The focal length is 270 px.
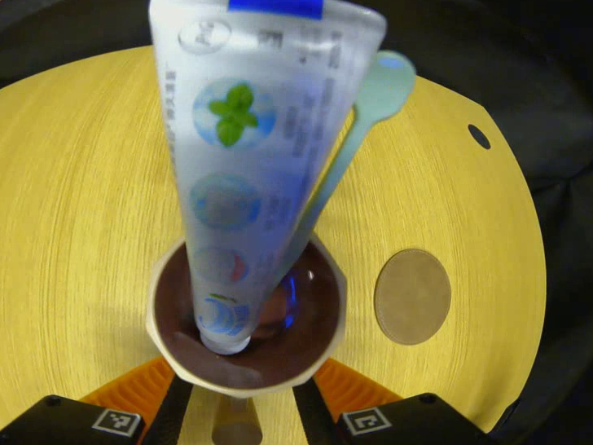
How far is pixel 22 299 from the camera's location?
16.0cm

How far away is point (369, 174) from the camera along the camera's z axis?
0.328m

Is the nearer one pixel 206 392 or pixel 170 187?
pixel 206 392

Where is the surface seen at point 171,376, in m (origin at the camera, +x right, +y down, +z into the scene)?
(-0.057, 0.085, 0.094)

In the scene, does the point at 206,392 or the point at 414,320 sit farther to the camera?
the point at 414,320

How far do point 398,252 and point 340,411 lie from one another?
0.251m

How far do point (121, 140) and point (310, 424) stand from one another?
0.364m

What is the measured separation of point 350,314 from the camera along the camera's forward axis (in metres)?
0.256

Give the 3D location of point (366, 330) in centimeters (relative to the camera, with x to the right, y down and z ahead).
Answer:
(8.2, 12.8, 25.4)

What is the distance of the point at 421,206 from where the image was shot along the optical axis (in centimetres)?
33.7

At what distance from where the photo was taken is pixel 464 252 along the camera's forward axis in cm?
32.8

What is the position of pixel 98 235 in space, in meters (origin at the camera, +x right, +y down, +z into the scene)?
(-0.208, 0.011, 0.217)

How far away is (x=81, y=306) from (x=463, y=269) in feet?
1.592

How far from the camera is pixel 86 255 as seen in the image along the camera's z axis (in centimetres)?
20.7

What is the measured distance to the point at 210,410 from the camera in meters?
0.184

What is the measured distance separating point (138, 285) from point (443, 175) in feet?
1.506

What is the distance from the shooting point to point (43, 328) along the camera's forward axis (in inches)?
6.32

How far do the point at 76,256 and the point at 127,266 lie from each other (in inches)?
2.66

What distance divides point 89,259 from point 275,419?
28.2 centimetres

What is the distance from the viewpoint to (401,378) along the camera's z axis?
245 mm

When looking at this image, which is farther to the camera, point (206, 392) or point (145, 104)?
point (145, 104)
